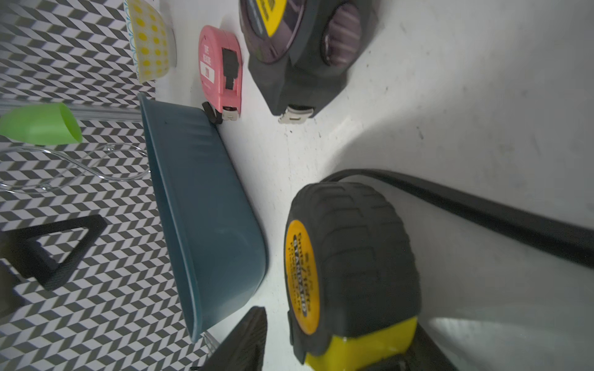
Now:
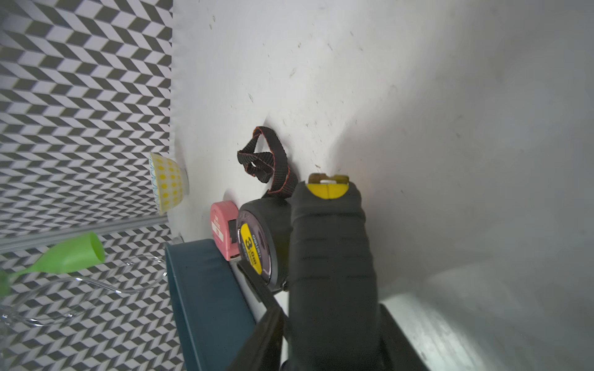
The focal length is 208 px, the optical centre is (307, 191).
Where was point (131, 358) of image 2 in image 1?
[119, 248]
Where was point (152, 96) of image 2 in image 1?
out of view
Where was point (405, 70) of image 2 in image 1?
out of view
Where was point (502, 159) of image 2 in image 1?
out of view
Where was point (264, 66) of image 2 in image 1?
out of view
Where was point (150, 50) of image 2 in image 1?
out of view
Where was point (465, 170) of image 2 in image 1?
out of view
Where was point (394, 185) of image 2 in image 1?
out of view
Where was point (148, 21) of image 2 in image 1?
out of view
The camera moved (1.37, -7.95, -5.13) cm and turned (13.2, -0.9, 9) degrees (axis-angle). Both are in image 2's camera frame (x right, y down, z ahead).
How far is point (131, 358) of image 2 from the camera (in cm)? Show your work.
Same point in image 1: (119, 248)
Lens distortion: small, but non-square pixels can throw off triangulation
Estimated depth: about 60.0 cm
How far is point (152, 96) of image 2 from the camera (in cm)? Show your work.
Same point in image 1: out of view, so can't triangulate
Estimated depth: about 45.3 cm
